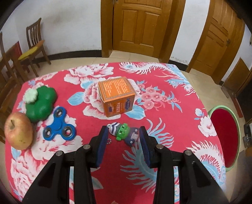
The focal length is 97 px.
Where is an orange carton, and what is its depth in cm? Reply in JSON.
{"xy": [116, 96], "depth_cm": 13.4}
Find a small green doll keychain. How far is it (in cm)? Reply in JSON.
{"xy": [123, 132], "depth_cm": 13.2}
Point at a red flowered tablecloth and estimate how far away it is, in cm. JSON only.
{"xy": [165, 113], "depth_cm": 17.5}
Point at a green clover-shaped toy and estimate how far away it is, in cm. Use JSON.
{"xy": [42, 102], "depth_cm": 14.2}
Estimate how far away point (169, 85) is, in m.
0.22
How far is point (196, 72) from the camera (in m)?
1.36
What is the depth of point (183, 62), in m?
1.18
